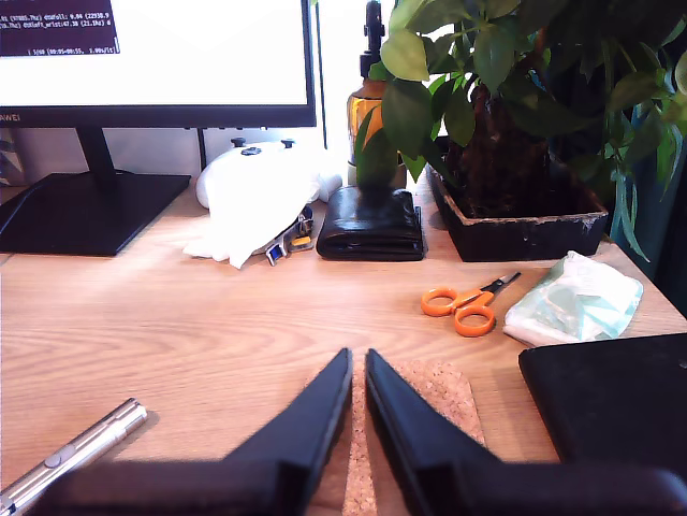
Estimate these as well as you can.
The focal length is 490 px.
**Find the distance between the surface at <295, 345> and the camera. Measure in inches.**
13.3 inches.

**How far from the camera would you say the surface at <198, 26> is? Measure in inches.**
15.0 inches.

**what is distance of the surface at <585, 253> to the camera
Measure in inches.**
16.4 inches.

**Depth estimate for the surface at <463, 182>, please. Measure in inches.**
18.1 inches.

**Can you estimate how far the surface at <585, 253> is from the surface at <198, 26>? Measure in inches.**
14.4 inches.

